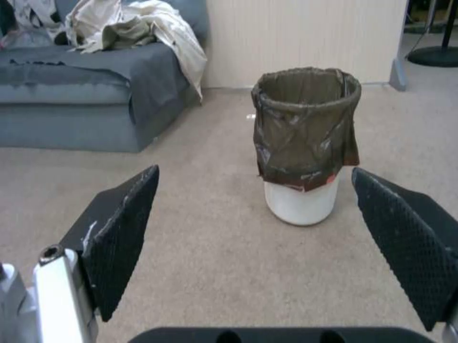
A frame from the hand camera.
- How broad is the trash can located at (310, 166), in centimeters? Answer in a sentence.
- The breadth of the trash can located at (310, 166) is about 23.9 centimeters.
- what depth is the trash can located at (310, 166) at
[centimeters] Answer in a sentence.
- Along the camera's viewing axis, the trash can located at (310, 166) is 51.3 centimeters out.
